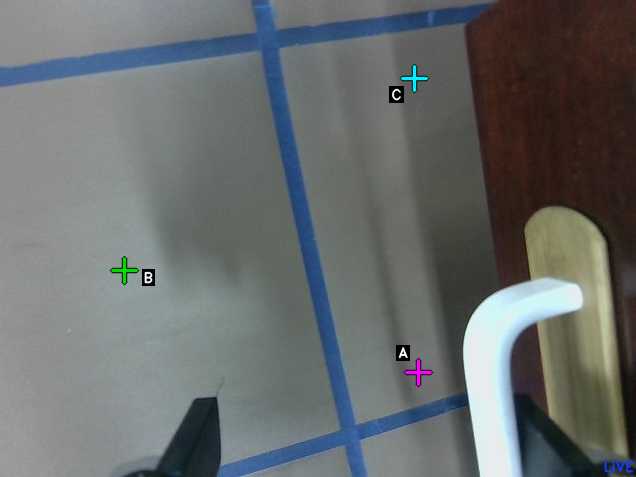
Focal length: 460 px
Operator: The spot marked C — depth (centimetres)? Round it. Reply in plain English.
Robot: The depth of the spot marked C is 28 cm.
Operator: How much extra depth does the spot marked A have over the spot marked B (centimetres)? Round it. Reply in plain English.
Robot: The offset in depth of the spot marked A relative to the spot marked B is 4 cm.
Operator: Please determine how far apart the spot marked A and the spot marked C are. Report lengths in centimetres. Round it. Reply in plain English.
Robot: The spot marked A and the spot marked C are 18 cm apart.
